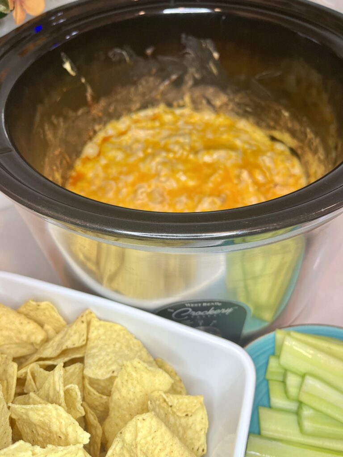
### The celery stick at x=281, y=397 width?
around 0.5 inches

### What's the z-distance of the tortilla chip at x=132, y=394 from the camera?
around 18.3 inches

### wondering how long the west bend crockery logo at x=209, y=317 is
around 2.4 inches

